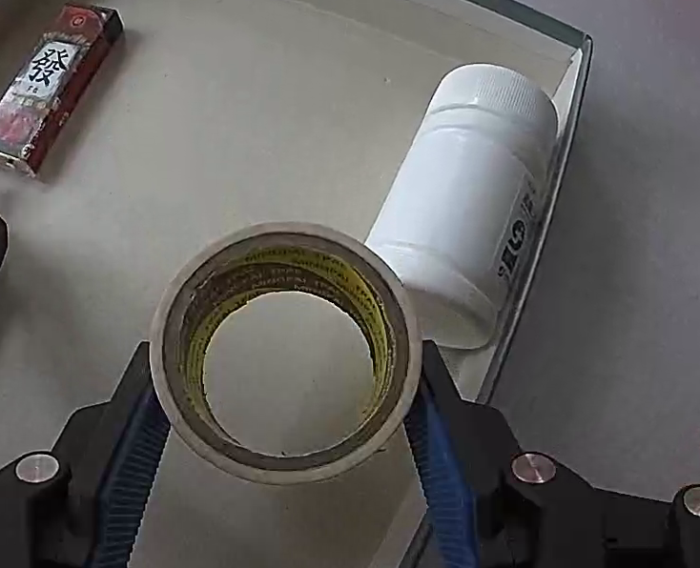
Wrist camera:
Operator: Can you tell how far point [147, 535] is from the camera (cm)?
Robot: 14.4
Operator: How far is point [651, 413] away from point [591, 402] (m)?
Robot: 0.023
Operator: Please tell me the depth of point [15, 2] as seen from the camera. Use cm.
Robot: 18.5
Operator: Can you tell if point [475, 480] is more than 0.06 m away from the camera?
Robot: Yes
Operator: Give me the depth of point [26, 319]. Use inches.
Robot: 6.1
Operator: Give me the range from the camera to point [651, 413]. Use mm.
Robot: 169
